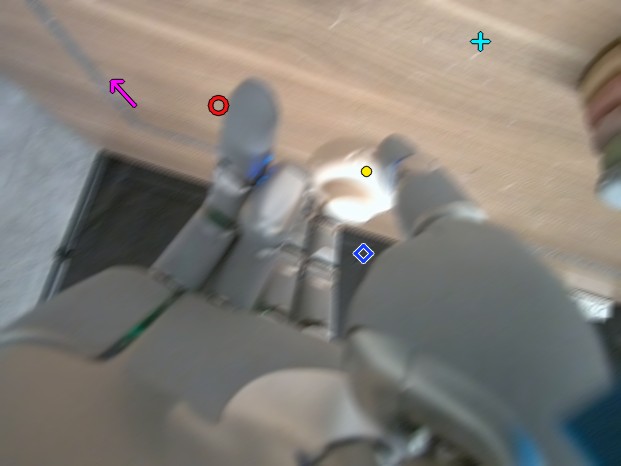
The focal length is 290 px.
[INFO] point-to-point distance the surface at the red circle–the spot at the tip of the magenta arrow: 164 mm.
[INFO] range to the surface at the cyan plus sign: 222 mm.
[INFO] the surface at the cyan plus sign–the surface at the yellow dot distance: 172 mm.
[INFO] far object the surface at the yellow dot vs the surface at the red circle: The surface at the red circle.
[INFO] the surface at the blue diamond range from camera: 804 mm.
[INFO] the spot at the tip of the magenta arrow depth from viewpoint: 406 mm.
